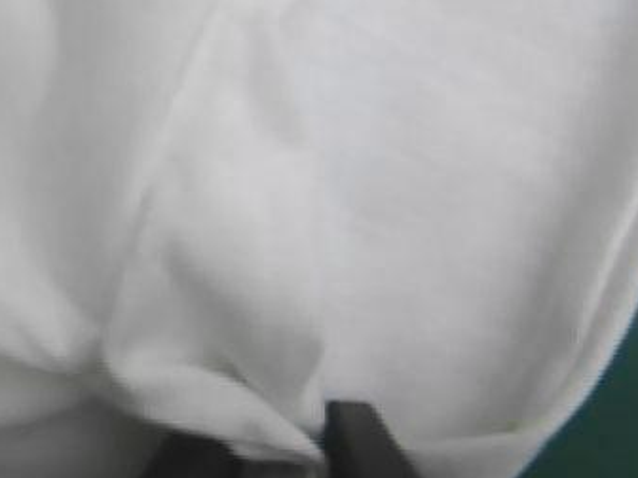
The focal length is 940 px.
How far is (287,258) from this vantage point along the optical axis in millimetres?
109

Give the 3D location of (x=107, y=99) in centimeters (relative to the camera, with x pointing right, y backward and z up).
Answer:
(-2.4, -10.4, 1.6)

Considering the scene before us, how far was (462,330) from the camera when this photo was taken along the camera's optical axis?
4.57 inches

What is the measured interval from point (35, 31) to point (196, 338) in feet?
0.130

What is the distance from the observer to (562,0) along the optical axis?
0.114 m

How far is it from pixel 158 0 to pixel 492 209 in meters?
0.046

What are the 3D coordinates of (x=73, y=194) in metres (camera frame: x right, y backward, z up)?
(-0.028, -0.105, 0.005)

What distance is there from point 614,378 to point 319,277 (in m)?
0.038

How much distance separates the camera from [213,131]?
107mm

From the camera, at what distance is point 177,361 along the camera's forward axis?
10.9cm

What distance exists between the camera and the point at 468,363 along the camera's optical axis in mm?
116

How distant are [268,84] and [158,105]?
0.043ft

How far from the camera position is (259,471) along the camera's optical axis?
11.1 cm

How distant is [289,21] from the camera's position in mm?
108

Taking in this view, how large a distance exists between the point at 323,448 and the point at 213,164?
35mm

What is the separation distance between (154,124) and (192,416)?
33mm

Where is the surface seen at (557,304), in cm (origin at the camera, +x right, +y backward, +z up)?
(2.8, -11.5, -0.8)

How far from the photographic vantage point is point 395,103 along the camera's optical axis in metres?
0.113
